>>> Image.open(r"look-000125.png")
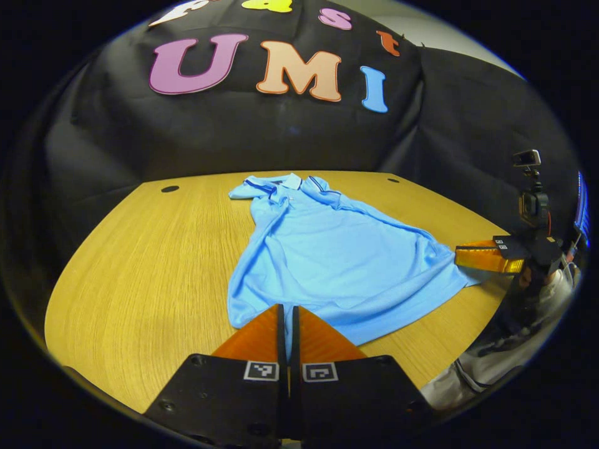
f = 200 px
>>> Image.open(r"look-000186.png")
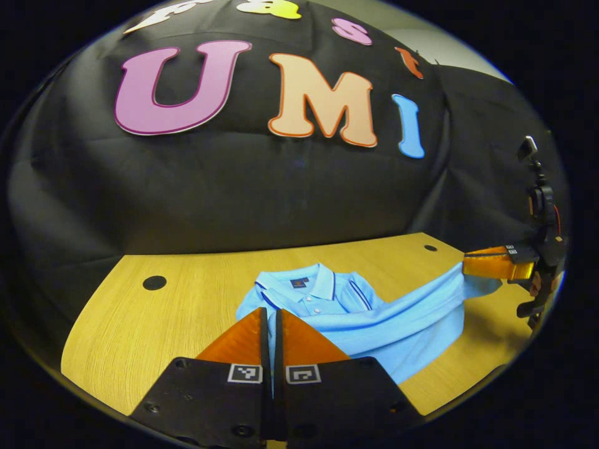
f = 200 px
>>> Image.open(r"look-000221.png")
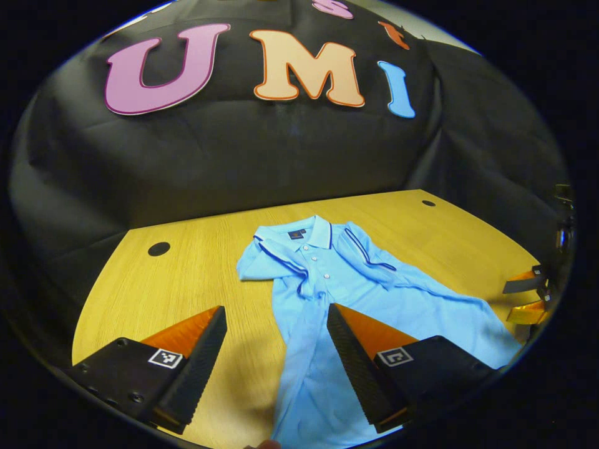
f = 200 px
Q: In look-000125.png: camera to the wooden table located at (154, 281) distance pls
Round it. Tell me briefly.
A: Depth: 18 cm.
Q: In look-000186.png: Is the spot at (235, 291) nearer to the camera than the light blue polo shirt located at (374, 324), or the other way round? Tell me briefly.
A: Looks like the light blue polo shirt located at (374, 324).
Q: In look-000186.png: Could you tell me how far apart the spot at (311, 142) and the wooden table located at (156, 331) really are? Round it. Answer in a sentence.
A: They're about 53 cm apart.
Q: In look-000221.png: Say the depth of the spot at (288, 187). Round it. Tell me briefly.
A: Estimated at 53 cm.
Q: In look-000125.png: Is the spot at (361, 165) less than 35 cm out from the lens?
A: No
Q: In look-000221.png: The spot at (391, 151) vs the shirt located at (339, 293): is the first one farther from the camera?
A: Yes
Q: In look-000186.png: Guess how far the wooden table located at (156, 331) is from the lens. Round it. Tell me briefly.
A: 20 cm from the camera.
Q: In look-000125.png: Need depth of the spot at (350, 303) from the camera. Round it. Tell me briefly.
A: Looks like 18 cm.
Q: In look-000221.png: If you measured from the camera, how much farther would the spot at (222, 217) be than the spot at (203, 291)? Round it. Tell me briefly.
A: Estimated 23 cm.
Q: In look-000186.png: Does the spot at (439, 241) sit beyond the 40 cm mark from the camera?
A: Yes
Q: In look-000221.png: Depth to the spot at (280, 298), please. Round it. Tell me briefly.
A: About 26 cm from the camera.
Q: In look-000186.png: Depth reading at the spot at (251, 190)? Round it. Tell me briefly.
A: Around 44 cm.
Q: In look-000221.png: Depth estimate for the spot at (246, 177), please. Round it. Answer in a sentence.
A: It's 47 cm away.
